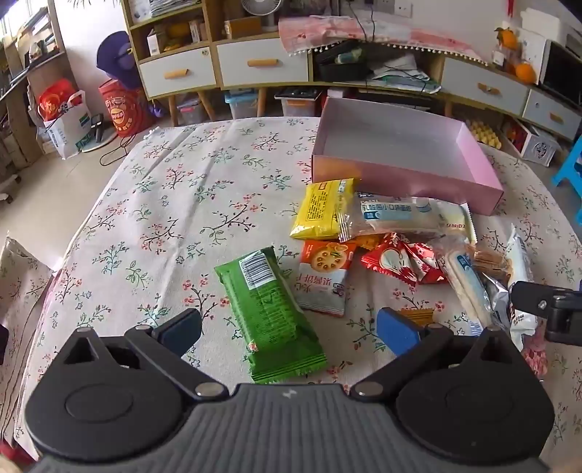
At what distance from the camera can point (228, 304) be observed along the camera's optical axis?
238 mm

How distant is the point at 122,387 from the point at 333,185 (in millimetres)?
269

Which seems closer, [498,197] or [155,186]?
[498,197]

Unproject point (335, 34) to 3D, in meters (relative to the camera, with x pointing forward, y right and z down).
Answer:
(0.768, 0.175, -0.793)

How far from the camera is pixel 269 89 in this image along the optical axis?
1.05m

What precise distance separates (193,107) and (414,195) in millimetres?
1174

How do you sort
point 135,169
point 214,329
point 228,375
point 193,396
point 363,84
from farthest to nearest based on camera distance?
1. point 363,84
2. point 135,169
3. point 214,329
4. point 228,375
5. point 193,396

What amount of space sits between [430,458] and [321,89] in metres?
1.20

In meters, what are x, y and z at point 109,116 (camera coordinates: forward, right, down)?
(1.211, -1.063, -0.774)

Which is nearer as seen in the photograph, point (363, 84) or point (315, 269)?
point (315, 269)

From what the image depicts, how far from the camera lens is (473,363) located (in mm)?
61

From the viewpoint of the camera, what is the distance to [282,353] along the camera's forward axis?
175mm

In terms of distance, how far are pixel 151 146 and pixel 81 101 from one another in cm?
137.4

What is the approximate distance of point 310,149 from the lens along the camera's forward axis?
382 millimetres

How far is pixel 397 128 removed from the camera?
41.8 cm

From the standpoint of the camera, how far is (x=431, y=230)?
0.832 feet

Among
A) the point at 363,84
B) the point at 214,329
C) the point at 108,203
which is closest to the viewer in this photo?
the point at 214,329

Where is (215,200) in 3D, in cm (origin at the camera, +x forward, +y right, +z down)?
(32.5, -9.1, -5.8)

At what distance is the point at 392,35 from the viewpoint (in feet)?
2.43

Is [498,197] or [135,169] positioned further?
[135,169]

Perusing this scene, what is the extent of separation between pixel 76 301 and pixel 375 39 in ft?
3.77

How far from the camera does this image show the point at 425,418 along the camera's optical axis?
4.5cm

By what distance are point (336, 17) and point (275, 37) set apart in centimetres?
27.6
